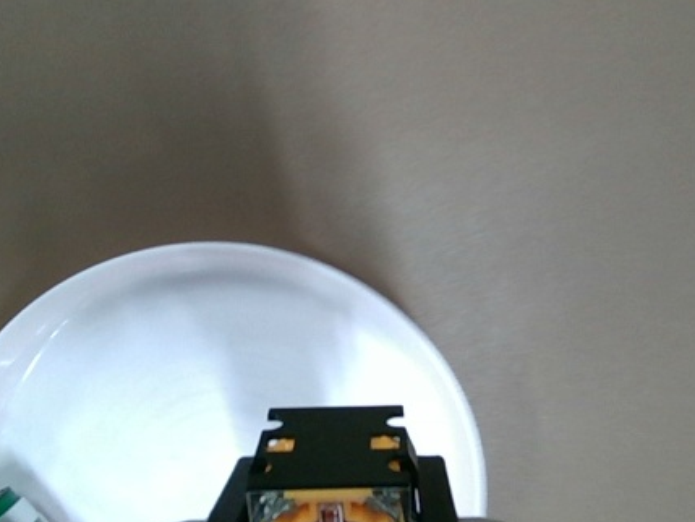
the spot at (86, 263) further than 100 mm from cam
Yes.
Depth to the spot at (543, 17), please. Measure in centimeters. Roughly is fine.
21 cm.
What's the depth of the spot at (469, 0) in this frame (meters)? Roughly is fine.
0.21 m.
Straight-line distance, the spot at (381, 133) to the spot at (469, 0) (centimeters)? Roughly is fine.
5 cm.
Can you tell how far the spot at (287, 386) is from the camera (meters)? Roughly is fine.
0.23 m.
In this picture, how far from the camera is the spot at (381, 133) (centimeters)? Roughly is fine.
22 cm.
